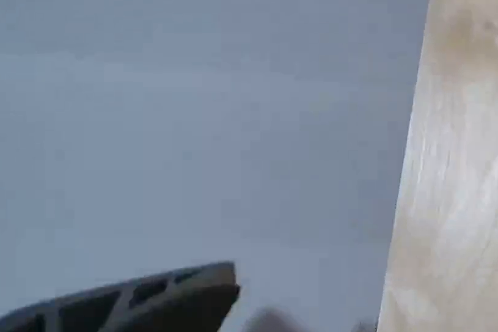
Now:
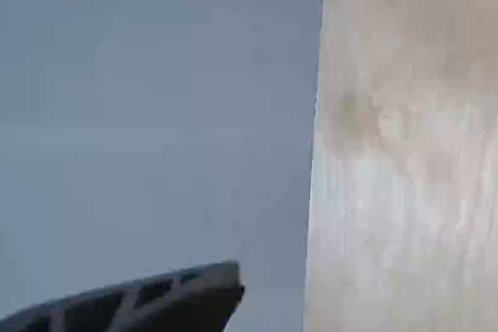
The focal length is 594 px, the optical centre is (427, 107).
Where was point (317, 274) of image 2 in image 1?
[411, 197]
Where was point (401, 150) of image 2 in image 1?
out of view
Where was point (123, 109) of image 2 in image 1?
[207, 55]
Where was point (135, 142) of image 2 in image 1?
[214, 89]
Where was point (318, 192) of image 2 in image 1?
[418, 118]
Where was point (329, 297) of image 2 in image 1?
[423, 217]
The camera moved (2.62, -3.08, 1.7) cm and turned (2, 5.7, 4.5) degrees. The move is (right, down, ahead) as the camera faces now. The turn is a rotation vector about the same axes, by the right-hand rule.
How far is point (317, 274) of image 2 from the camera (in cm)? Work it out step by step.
Match in image 1: (411, 197)
Lens distortion: small
With the camera's turn undone = (411, 197) rotated by (-2, -5.7, -4.5) degrees = (359, 222)
Disparity in y = 222 - 274 = -52 px
Pixels from centre = 222 - 107 = 115 px
Depth = (focal length · move down - pixels from centre · move ahead) / disparity = (594 · (-3.08) - 115 · 1.7) / (-52) = (-1829.52 - 195.5) / (-52) = -2025.02 / (-52) = 38.9 cm
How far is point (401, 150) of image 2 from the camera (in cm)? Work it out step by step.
Match in image 1: out of view, so can't triangulate
Estimated depth ≈ 26.2 cm
